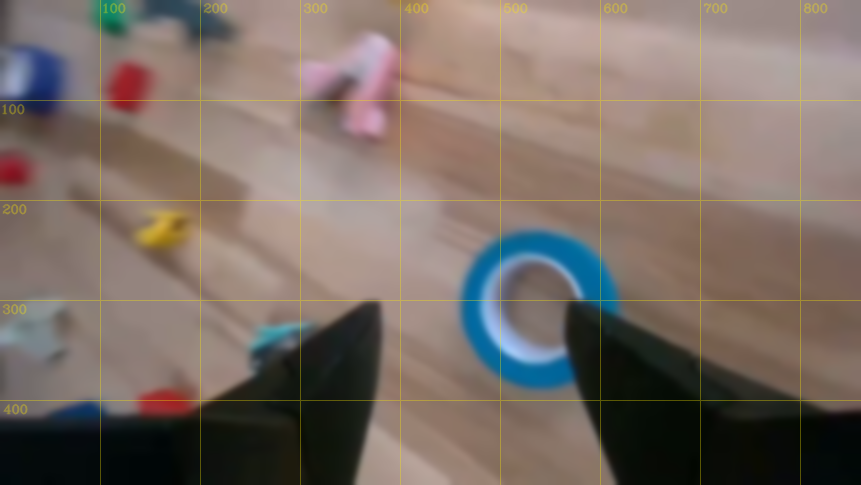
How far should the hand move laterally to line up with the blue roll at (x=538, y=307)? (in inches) 1.3 to the right
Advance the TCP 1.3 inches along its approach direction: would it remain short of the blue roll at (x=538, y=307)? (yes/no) yes
